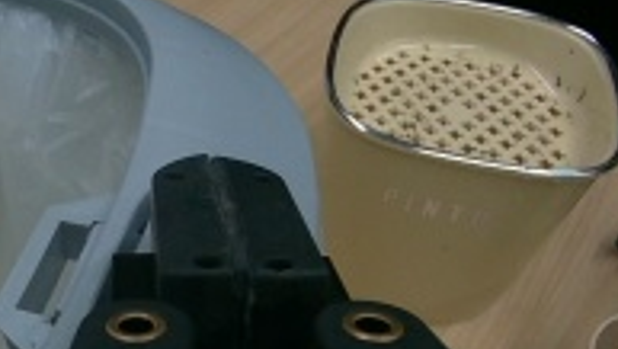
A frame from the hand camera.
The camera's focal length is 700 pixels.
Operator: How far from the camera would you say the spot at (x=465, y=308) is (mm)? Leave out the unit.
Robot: 418
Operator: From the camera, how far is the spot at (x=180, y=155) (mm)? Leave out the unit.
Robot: 116
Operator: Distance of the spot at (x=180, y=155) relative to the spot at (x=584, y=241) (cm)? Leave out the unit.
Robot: 42.9
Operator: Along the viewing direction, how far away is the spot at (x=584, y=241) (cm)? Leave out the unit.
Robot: 49.5
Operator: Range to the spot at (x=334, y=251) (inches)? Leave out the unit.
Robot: 15.9
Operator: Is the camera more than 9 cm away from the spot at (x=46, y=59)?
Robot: yes
